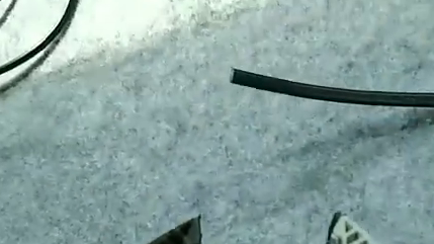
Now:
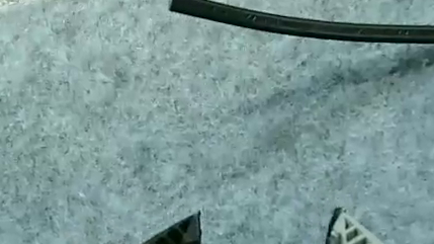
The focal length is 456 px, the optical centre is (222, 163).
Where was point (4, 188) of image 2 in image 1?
[81, 217]
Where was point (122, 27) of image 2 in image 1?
[182, 86]
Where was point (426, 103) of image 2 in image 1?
[430, 154]
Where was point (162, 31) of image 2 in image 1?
[215, 90]
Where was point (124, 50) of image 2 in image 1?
[184, 105]
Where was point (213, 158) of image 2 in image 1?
[258, 195]
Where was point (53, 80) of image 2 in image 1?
[123, 128]
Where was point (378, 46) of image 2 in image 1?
[390, 108]
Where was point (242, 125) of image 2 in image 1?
[281, 168]
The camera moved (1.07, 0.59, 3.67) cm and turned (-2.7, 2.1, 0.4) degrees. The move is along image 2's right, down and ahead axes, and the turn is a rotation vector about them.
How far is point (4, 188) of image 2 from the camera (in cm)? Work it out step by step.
In image 1: (81, 217)
Lens distortion: small
Without the rotation = (81, 217) rotated by (2.7, -2.1, -0.4) degrees = (63, 197)
Disparity in x = 63 − 4 = 59 px
Pixels from centre = 63 − 222 = -159 px
Depth = (focal length × move right − pixels from centre × move ahead) / disparity = (456 × 1.07 − (-159) × 3.67) / 59 = (487.92 − (-583.53)) / 59 = 1071.45 / 59 = 18.2 cm
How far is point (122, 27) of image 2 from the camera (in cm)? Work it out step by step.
In image 1: (182, 86)
Lens distortion: small
Without the rotation = (182, 86) rotated by (2.7, -2.1, -0.4) degrees = (164, 64)
Disparity in x = 164 − 122 = 42 px
Pixels from centre = 164 − 222 = -58 px
Depth = (focal length × move right − pixels from centre × move ahead) / disparity = (456 × 1.07 − (-58) × 3.67) / 42 = (487.92 − (-212.86)) / 42 = 700.78 / 42 = 16.7 cm
